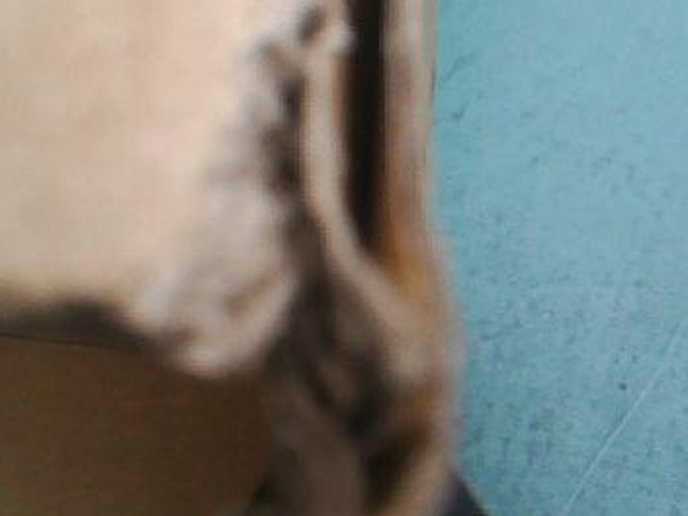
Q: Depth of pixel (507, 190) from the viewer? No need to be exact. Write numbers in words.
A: Thirty-two centimetres
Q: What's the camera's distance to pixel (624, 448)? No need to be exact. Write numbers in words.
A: Twenty-nine centimetres
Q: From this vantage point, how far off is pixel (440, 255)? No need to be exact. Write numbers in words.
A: Thirty centimetres
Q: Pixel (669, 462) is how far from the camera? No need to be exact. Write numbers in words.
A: Twenty-nine centimetres
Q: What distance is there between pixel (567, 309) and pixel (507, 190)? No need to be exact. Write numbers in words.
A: Four centimetres
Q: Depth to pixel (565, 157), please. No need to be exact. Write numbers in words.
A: Thirty-two centimetres
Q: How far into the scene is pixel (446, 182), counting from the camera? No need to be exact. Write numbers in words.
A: Thirty-two centimetres
